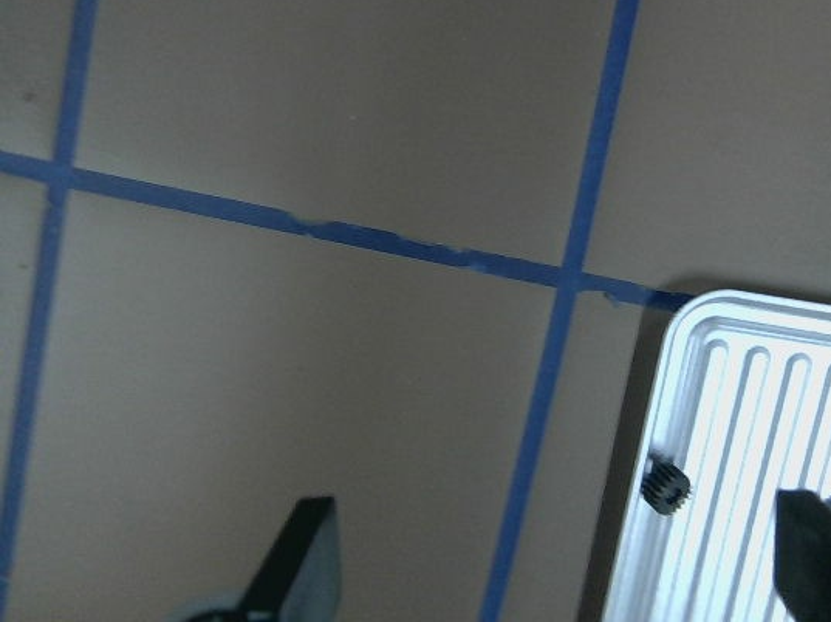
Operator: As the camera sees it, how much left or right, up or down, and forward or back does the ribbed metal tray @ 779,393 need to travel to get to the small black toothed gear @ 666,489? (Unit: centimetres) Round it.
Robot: 6 cm to the left, 4 cm down and 1 cm back.
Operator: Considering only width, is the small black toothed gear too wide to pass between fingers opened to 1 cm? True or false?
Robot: True.
